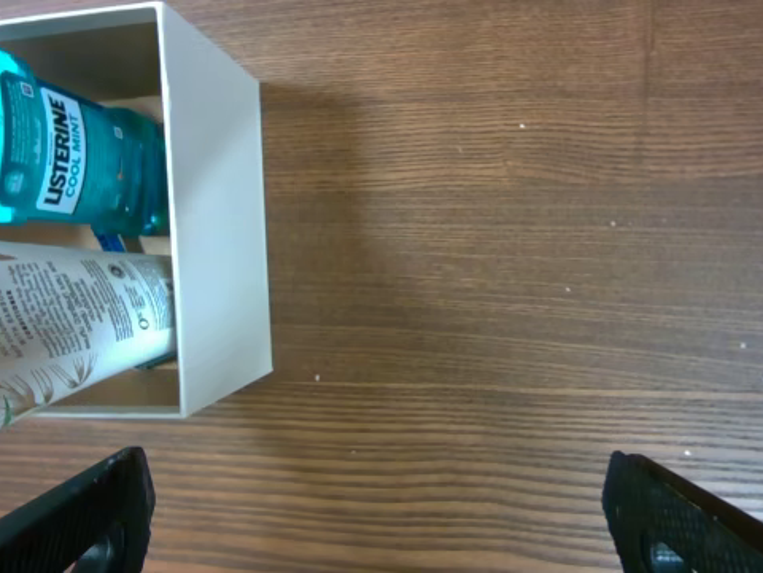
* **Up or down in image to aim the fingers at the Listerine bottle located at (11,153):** up
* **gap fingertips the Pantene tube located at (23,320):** 15cm
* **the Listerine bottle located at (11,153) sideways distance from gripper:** left: 16cm
